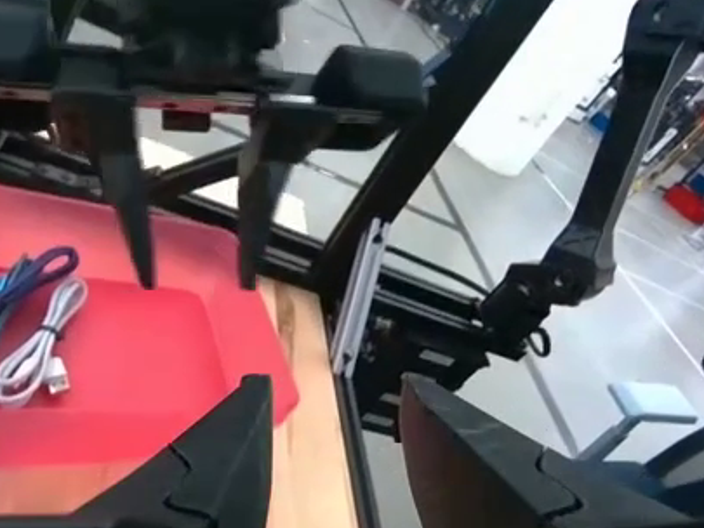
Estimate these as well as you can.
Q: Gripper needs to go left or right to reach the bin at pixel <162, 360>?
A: Left.
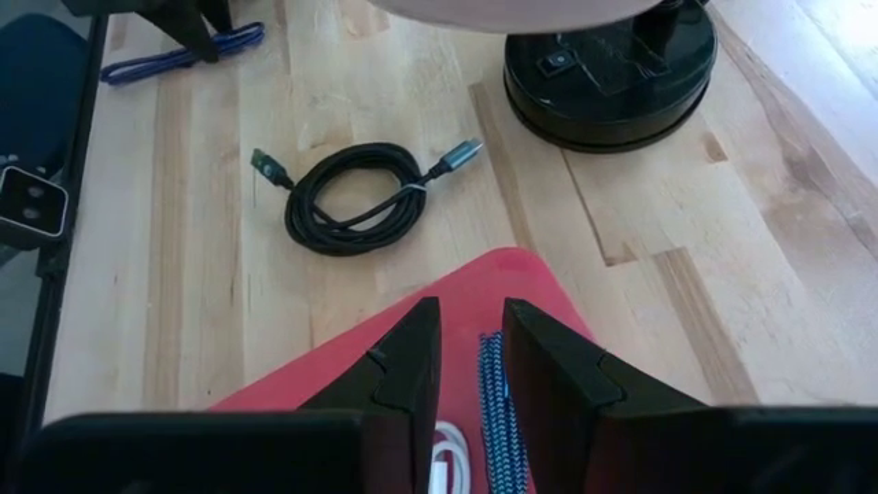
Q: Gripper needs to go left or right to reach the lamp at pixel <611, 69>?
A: Right.
